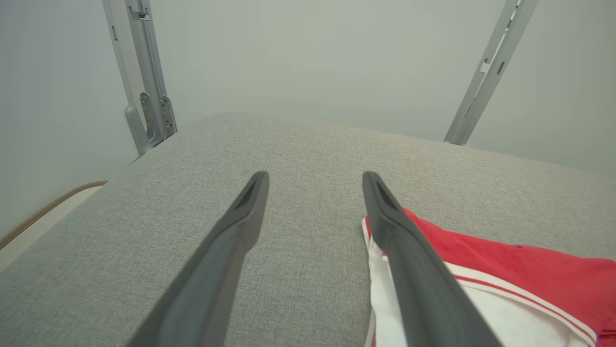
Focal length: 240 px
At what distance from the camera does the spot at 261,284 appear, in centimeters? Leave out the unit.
19
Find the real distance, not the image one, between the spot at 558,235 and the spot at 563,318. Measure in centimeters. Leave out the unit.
15
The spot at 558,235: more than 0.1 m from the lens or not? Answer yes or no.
yes
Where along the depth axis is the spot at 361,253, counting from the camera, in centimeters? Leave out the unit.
22
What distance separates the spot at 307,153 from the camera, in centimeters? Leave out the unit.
35
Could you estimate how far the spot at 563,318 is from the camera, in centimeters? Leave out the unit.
15
